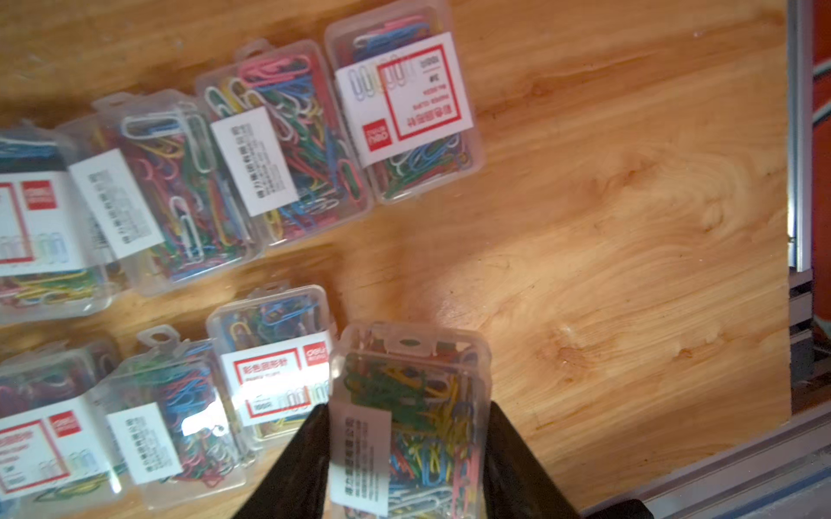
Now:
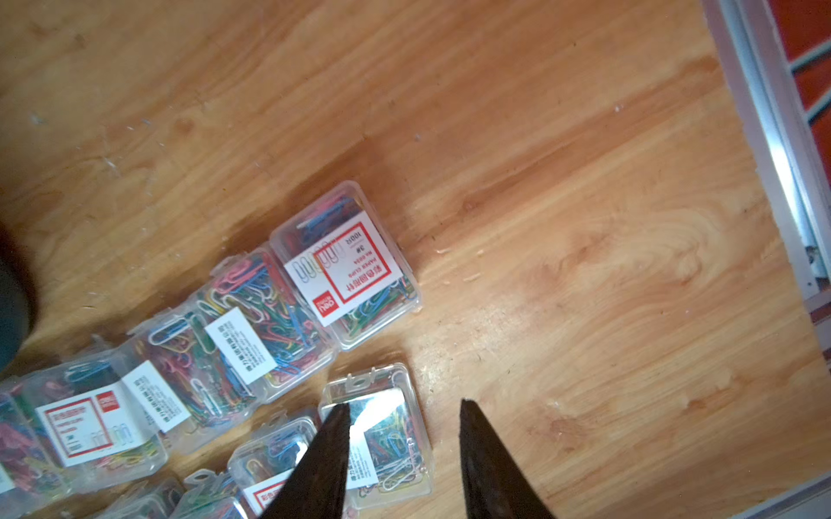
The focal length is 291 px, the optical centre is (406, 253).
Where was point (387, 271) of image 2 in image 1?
[457, 116]
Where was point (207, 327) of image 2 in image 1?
[214, 125]
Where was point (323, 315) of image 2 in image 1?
[371, 149]
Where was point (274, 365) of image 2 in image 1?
[294, 200]
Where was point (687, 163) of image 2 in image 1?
[736, 112]
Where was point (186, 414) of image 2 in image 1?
[157, 238]
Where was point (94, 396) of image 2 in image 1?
[18, 182]
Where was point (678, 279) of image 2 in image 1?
[702, 226]
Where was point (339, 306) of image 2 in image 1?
[392, 143]
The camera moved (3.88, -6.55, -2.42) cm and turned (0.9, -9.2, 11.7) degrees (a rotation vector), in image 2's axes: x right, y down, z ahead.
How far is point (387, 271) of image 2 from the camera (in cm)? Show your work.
Match in image 1: (457, 116)
Lens distortion: small, but non-square pixels can throw off triangulation
Depth ≈ 14.4 cm
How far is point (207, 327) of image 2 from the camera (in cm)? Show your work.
Match in image 1: (214, 125)
Lens distortion: small, but non-square pixels can throw off triangulation
Depth ≈ 14.8 cm
